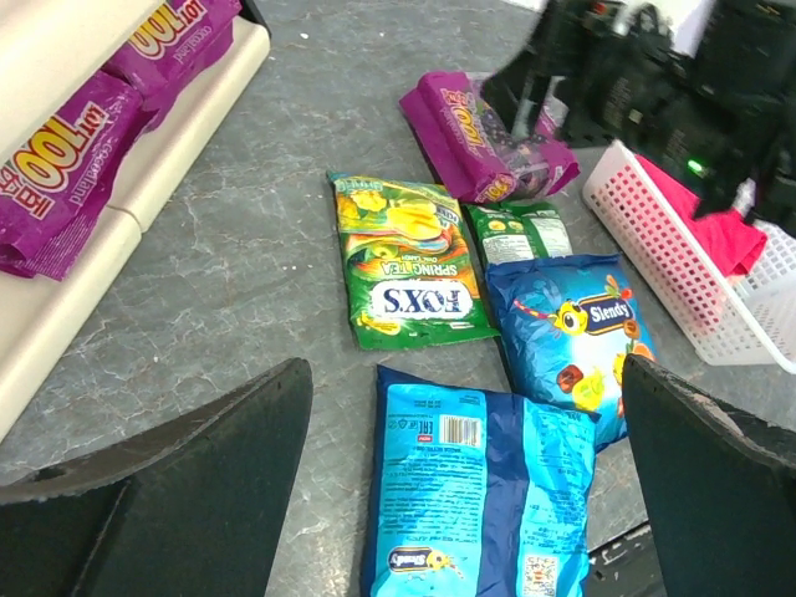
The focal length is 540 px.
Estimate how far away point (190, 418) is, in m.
0.100
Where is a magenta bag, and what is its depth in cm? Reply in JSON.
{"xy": [182, 37], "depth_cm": 38.3}
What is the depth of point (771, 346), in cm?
56.7
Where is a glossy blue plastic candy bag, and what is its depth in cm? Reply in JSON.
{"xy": [483, 475], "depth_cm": 39.1}
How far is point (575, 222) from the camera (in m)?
0.652
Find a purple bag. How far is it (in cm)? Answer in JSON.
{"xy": [494, 167], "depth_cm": 53.0}
